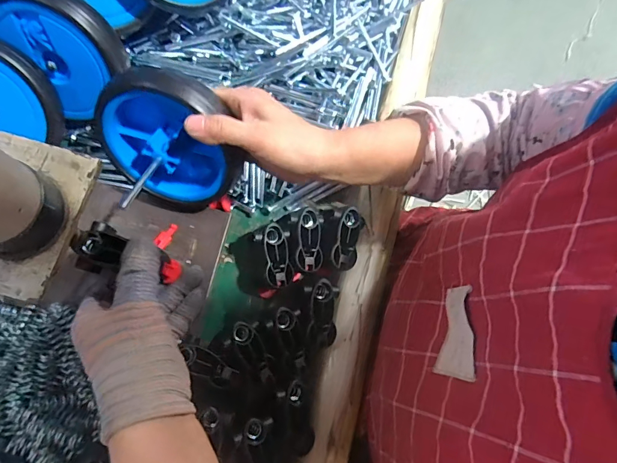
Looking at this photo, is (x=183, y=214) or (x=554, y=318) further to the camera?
(x=183, y=214)

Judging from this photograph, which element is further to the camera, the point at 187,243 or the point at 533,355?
the point at 187,243

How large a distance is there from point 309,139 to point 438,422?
9.04 inches

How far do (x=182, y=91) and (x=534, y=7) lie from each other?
61.84 inches

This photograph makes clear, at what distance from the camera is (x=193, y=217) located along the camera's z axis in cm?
42.4

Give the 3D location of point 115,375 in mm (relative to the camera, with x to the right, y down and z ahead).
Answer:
(-117, 87, 243)

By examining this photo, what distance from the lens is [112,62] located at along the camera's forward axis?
38.0 cm

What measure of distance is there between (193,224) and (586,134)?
1.145 ft

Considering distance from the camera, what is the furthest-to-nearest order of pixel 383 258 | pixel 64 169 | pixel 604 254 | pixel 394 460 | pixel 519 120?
pixel 383 258
pixel 519 120
pixel 394 460
pixel 64 169
pixel 604 254

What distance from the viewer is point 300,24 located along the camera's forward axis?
44.9 centimetres

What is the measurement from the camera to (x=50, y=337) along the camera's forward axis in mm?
380

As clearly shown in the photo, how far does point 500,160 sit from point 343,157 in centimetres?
15.2

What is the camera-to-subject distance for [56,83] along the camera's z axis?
40.6 cm

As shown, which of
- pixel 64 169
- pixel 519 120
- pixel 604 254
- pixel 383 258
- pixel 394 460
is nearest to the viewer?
pixel 604 254

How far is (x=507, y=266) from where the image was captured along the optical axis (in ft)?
0.81

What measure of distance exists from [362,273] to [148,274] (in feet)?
0.68

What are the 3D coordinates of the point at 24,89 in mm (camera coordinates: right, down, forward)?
(-264, -132, 374)

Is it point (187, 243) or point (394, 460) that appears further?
point (187, 243)

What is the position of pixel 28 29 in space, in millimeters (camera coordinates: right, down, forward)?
(-255, -184, 366)

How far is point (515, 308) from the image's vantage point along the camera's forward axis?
0.768ft

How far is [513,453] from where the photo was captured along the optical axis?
21.3 cm

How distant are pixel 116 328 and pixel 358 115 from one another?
0.34 metres

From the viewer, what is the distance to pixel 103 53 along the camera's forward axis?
0.38 meters
